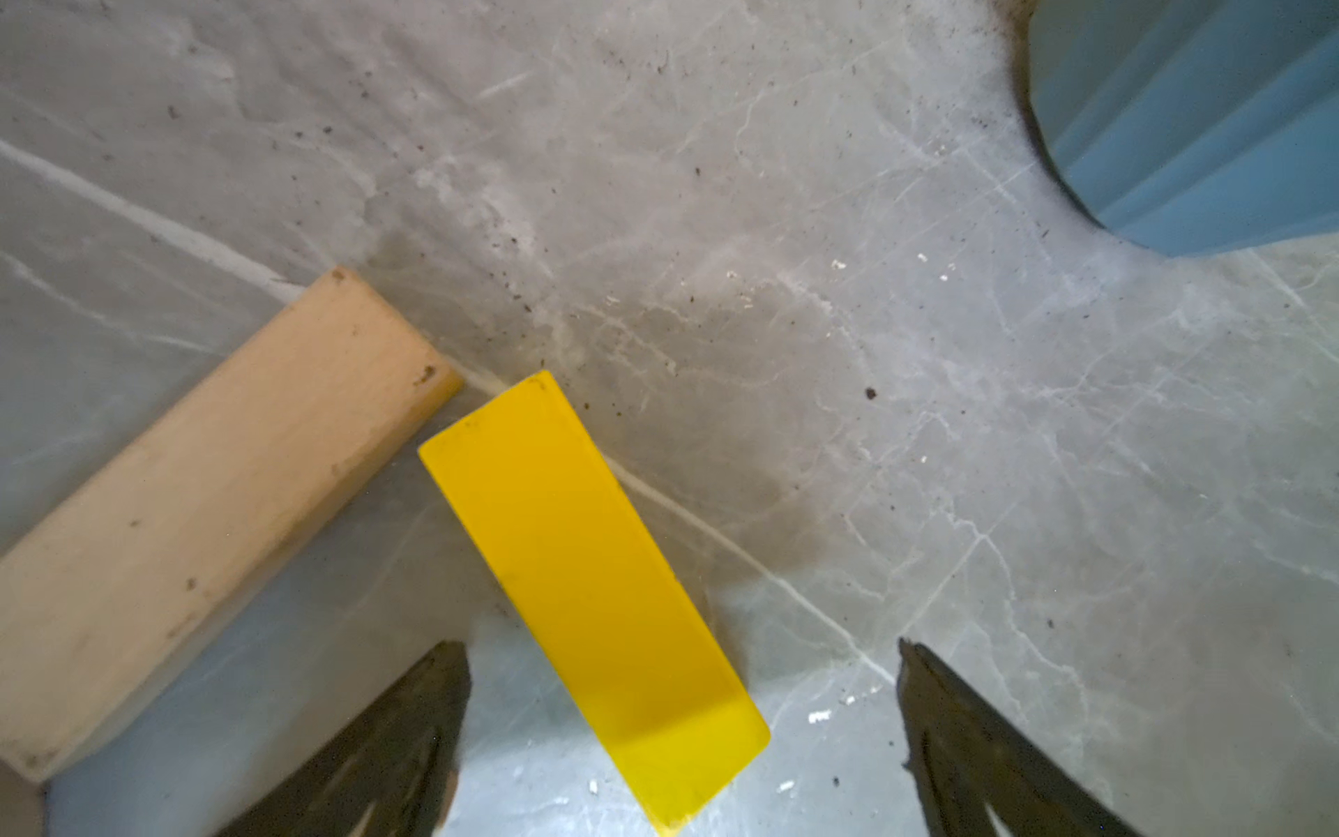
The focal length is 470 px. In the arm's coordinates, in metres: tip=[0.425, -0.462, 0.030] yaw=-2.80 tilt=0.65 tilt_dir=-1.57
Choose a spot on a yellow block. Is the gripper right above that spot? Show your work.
Yellow block: pixel (586, 586)
Spot straight below the gripper: (668, 661)
Gap right in the image ≈ -0.017 m
Gap up in the image ≈ 0.015 m
Image right, in the arm's axes = (cos(yaw), sin(yaw)) = (cos(-2.80), sin(-2.80)) = (-0.942, -0.335)
Image up, in the arm's axes = (-sin(yaw), cos(yaw)) = (0.335, -0.942)
Move = gap right · image right + gap up · image up = -0.017 · (-0.942, -0.335) + 0.015 · (0.335, -0.942) = (0.021, -0.008) m
Target = tip + move = (0.425, -0.462) + (0.021, -0.008) = (0.446, -0.470) m
Distance to move = √(0.021² + (-0.008)²) = 0.022 m
Lined up (within 0.02 m)? 0.022 ≥ 0.02, so no
